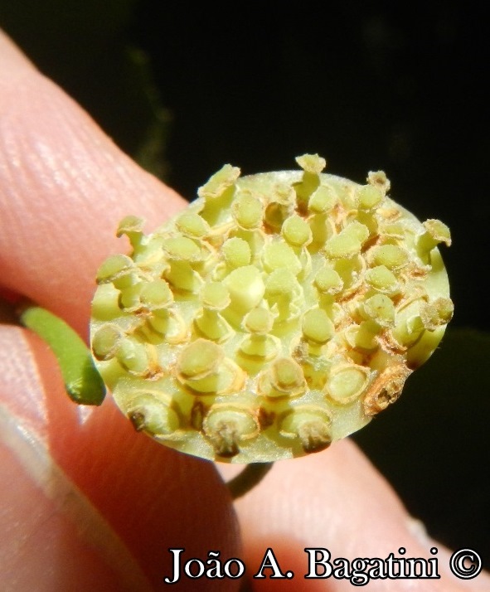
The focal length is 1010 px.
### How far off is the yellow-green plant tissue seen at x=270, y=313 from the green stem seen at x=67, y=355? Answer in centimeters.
1.3cm

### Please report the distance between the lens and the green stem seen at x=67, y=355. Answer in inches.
2.4in

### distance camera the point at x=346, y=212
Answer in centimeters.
6.1cm

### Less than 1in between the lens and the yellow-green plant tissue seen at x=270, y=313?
no

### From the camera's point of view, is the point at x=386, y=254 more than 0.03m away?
yes

